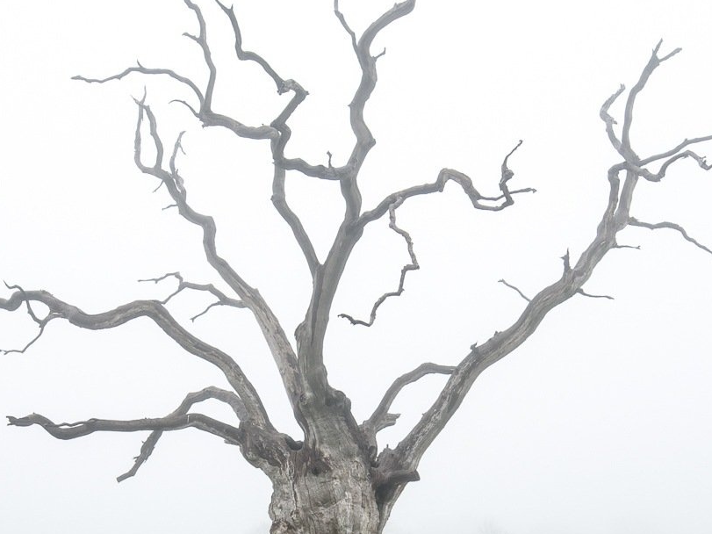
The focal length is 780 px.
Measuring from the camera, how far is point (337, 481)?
1272 centimetres

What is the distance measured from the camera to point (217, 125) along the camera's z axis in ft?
48.1

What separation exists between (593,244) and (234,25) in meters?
7.67

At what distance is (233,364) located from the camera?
14.3 meters

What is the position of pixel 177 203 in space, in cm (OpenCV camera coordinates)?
(-380, -134, 1681)

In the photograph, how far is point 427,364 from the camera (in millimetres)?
15585

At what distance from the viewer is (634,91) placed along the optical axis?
15658 mm

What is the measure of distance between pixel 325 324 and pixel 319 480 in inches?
101

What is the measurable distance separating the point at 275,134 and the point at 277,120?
247mm

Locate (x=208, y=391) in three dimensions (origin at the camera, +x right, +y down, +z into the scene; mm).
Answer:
(-2580, 2195, 13709)

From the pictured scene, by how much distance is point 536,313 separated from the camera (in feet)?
46.9

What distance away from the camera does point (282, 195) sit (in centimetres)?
1380

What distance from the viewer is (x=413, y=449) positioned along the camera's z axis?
13462mm

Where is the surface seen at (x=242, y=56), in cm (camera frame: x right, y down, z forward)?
(-203, -377, 1424)

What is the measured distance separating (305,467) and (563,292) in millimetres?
5687

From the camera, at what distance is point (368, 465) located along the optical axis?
43.4ft
